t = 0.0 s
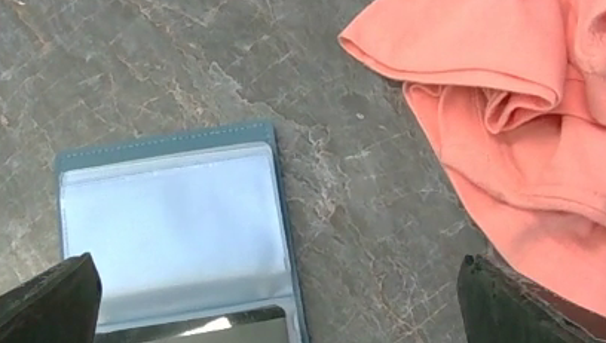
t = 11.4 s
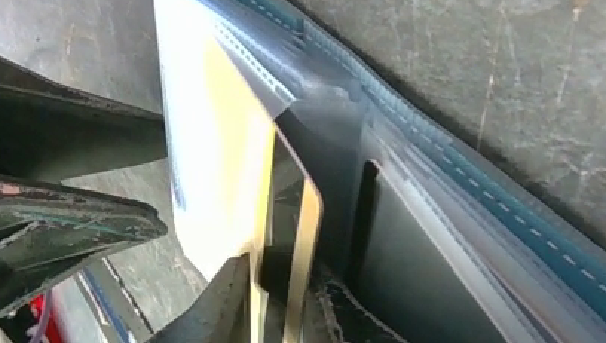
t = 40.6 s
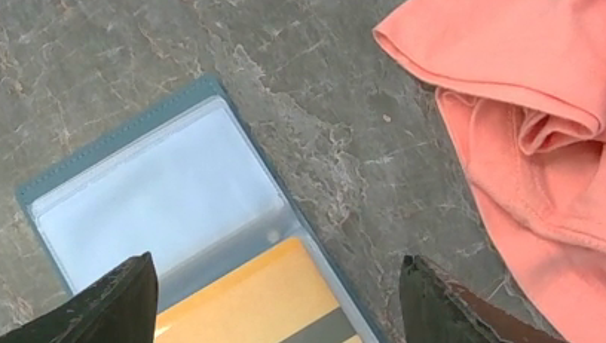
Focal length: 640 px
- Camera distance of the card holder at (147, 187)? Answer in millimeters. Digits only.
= 271
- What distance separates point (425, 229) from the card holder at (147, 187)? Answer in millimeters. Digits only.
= 121
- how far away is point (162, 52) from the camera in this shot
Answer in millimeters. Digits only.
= 303
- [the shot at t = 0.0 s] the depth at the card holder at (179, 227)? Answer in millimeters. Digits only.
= 278
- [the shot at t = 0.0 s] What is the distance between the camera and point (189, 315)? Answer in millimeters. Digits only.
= 267
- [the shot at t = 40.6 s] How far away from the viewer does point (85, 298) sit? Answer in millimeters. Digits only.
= 111
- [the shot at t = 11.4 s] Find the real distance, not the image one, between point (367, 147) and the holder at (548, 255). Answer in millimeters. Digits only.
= 36
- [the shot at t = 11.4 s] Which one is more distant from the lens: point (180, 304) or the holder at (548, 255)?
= point (180, 304)
